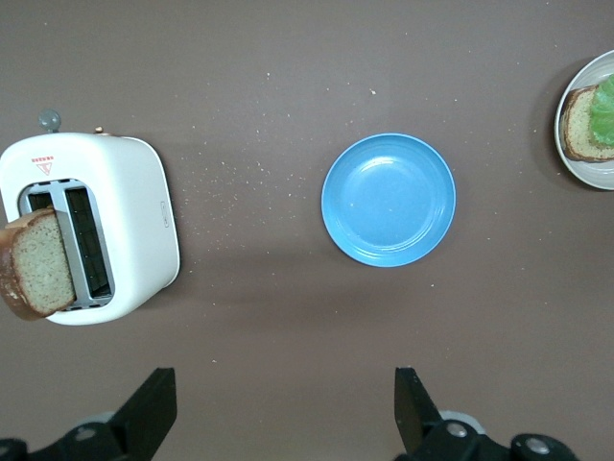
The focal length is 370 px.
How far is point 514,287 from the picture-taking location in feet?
1.959

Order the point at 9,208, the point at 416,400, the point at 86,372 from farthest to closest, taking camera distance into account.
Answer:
the point at 86,372
the point at 9,208
the point at 416,400

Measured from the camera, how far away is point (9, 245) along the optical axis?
0.347m

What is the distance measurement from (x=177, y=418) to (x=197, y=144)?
46.3 cm

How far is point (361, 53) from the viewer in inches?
20.99

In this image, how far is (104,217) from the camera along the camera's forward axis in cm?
41.0

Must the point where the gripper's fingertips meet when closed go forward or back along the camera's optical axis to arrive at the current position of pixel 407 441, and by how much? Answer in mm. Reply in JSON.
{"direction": "back", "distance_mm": 35}

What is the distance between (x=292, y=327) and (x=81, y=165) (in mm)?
377

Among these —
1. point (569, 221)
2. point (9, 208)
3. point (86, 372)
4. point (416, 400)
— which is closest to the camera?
point (416, 400)

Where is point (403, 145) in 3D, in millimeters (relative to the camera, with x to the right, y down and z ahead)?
(136, -130, 541)

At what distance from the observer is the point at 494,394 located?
24.84 inches

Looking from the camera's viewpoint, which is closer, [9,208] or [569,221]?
[9,208]

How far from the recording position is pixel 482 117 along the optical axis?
1.805ft

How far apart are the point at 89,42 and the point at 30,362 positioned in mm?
520

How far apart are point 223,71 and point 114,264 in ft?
1.016

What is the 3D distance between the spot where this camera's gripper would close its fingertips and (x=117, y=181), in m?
0.351

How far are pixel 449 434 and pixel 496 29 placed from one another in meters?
0.597

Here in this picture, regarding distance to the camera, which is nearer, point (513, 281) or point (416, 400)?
point (416, 400)

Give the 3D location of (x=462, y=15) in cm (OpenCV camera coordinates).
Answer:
(21.8, -31.1, 52.5)

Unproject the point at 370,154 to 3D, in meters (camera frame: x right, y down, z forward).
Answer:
(0.089, -0.118, 0.548)

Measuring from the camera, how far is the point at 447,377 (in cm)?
62.5

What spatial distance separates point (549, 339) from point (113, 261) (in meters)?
0.666

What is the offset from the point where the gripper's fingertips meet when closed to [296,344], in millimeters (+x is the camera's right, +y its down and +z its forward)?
(-12, 119, 449)

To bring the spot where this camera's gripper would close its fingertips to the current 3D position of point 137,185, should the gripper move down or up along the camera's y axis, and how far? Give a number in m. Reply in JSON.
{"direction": "up", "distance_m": 0.122}

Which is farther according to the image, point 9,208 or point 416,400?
point 9,208

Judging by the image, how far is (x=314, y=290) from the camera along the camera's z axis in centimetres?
59.7

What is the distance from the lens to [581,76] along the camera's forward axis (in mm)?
526
